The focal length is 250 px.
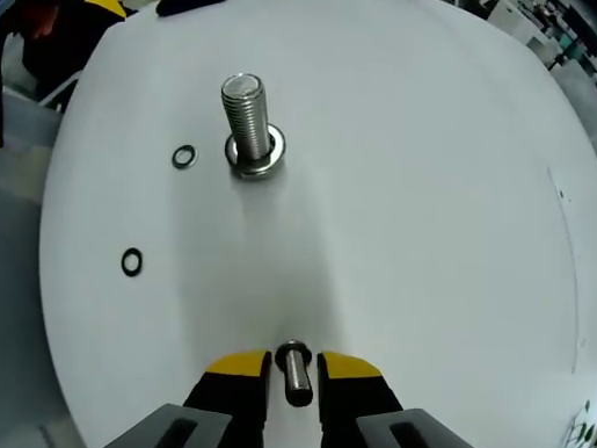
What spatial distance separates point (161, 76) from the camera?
0.18 m

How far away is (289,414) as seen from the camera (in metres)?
0.11

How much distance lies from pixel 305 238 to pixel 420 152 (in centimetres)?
11.1

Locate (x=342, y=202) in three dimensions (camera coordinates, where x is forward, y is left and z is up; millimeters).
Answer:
(150, -27, 13)

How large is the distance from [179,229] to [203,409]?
0.11m

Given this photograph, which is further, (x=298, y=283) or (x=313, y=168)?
(x=313, y=168)

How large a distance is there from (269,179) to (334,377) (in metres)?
0.12

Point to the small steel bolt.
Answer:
(295, 359)

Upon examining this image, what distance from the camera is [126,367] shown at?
0.11 metres

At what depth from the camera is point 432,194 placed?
0.513 feet

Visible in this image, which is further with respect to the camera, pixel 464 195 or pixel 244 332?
pixel 464 195

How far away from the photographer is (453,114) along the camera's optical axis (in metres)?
0.18

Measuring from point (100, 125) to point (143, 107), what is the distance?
2.03 inches

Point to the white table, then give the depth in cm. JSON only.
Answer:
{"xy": [426, 195], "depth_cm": 15.6}

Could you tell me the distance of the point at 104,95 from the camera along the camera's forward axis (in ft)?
0.58

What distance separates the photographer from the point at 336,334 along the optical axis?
0.420ft

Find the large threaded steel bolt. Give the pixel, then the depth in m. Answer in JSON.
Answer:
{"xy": [248, 120], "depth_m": 0.104}

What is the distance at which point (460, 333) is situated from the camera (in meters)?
0.13

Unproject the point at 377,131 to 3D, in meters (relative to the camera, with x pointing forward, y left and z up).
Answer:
(0.168, -0.059, 0.069)

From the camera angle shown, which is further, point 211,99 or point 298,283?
point 211,99
